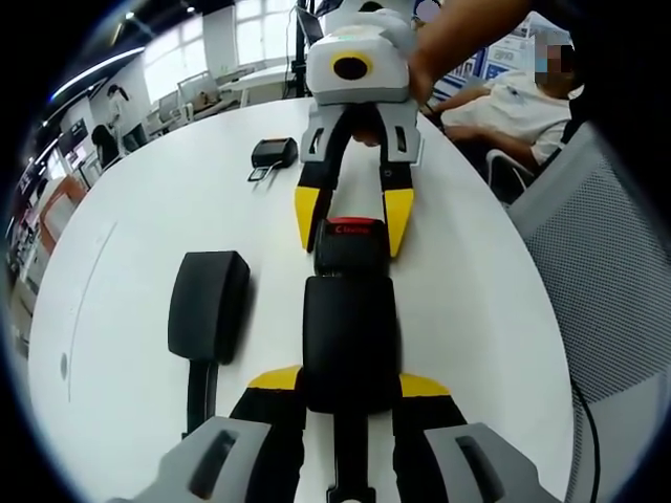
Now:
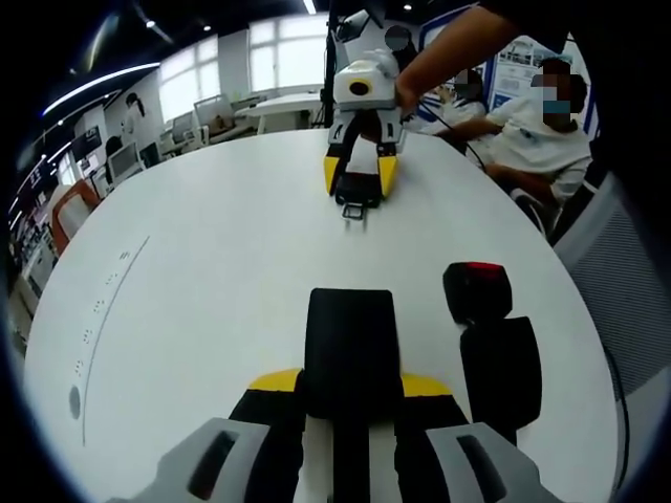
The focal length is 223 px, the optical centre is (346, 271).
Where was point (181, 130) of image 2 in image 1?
[168, 109]
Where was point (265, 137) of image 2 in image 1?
[230, 112]
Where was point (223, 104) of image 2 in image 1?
[208, 80]
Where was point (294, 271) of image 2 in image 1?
[203, 229]
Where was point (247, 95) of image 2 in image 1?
[234, 69]
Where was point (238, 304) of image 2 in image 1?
[163, 258]
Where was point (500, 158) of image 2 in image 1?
[480, 115]
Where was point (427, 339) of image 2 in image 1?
[288, 282]
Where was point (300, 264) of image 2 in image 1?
[209, 222]
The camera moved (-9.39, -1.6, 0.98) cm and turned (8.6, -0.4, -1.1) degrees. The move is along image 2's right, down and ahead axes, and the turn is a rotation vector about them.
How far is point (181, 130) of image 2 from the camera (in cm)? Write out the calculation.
Same point in image 1: (168, 109)
Lens distortion: too large to triangulate
Depth by eye ≈ 188.0 cm
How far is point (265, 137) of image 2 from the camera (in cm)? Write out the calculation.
Same point in image 1: (230, 112)
Lens distortion: too large to triangulate
Depth by eye ≈ 49.4 cm
